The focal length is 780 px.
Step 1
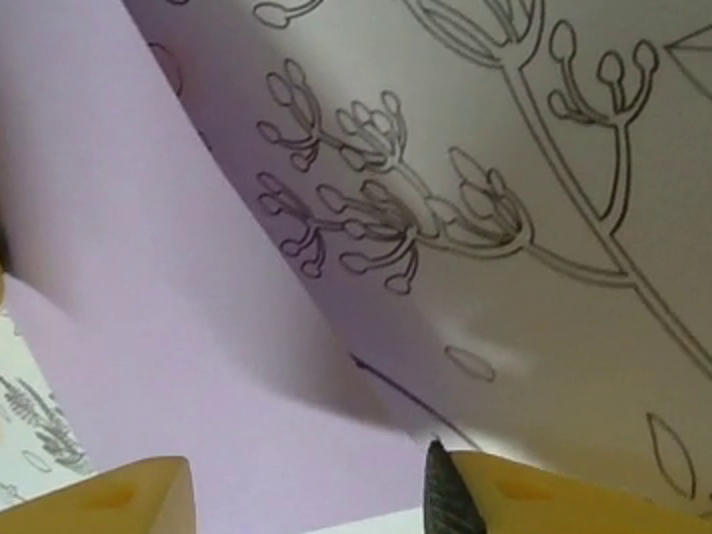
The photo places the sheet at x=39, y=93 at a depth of 5.0 inches.
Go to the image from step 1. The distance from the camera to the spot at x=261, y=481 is 5.4 inches.
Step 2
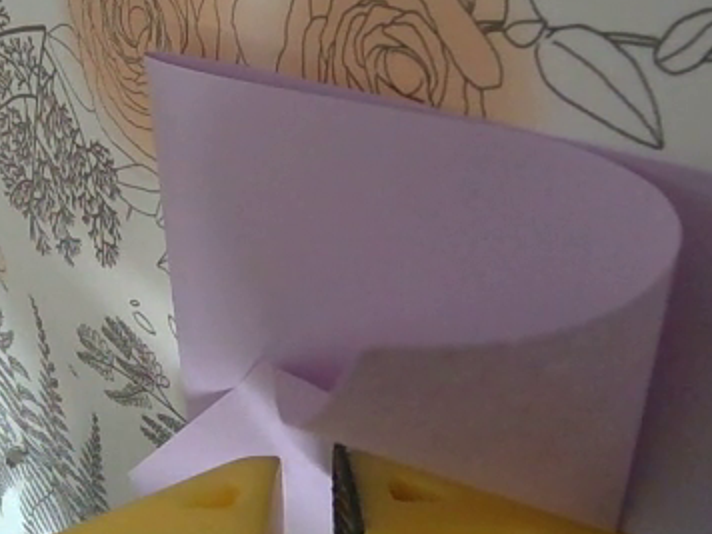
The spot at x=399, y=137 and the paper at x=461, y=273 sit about 0.6 inches from each other.
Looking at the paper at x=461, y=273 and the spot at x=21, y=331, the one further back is the spot at x=21, y=331.
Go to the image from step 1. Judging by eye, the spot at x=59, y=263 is 5.8 inches from the camera.
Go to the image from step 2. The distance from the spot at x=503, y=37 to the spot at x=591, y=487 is 1.6 inches.
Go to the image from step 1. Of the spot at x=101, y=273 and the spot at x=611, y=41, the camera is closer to the spot at x=611, y=41.
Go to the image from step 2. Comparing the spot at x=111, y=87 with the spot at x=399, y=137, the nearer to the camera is the spot at x=399, y=137.
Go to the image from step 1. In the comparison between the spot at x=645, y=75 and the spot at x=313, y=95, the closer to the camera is the spot at x=645, y=75.
